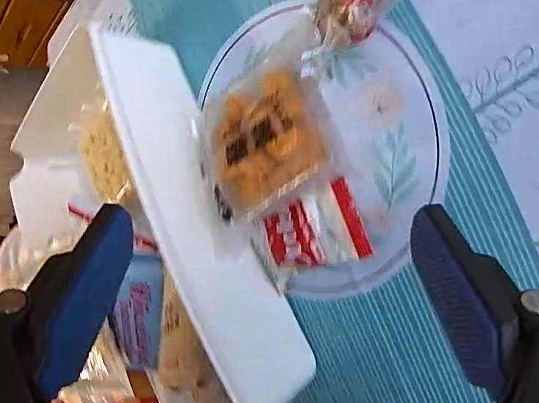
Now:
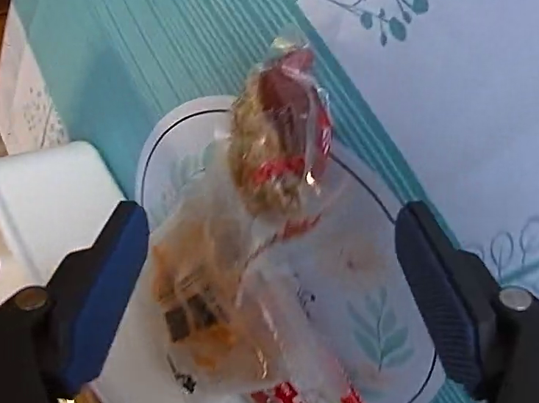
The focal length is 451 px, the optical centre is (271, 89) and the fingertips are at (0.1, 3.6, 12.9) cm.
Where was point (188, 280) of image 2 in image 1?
[258, 109]
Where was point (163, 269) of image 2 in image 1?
[232, 112]
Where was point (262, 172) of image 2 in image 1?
[346, 2]
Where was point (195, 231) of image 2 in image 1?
[272, 73]
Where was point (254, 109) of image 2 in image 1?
out of view
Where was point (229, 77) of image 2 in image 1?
out of view
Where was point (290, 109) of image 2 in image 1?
out of view
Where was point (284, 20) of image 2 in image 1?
out of view
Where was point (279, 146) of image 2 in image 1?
out of view
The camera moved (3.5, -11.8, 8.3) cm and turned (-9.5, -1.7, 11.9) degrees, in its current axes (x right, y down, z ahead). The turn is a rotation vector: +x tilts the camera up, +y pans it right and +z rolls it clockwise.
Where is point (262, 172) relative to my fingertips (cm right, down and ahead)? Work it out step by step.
Match in image 1: (346, 2)
Lens distortion: small
With the camera's turn undone = (346, 2) rotated by (9.5, 1.7, -11.9) degrees = (335, -95)
Disparity in y = -95 − 172 = -267 px
Pixels from centre = -95 − 89 = -184 px
Depth = (focal length × move down − pixels from centre × move ahead) ÷ disparity = (451 × (-11.8) − (-184) × 8.3) ÷ (-267) = (-5321.8 − (-1527.2)) ÷ (-267) = -3794.6 ÷ (-267) = 14.2 cm
Right of the camera = (x − centre x) × depth ÷ focal length = (262 − 271) × 14.2 ÷ 451 = -0.3 cm
Down from the camera = (y − centre y) × depth ÷ focal length = (172 − 89) × 14.2 ÷ 451 = 2.6 cm
From the fingertips = (right, down, depth) − fingertips = (-0.3, 2.6, 14.2) − (0.1, 3.6, 12.9) = (-0.4, -1.0, 1.3) cm
Would the fingertips close on that exact spot? maybe
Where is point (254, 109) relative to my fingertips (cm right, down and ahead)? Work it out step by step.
Match in image 1: out of view, so can't triangulate
Estimated depth ≈ 14.7 cm
Right of the camera = (x − centre x) × depth ÷ focal length = (254 − 271) × 14.7 ÷ 451 = -0.6 cm
Down from the camera = (y − centre y) × depth ÷ focal length = (109 − 89) × 14.7 ÷ 451 = 0.7 cm
From the fingertips = (right, down, depth) − fingertips = (-0.6, 0.7, 14.7) − (0.1, 3.6, 12.9) = (-0.7, -2.9, 1.8) cm
Would the fingertips close on that exact spot? no
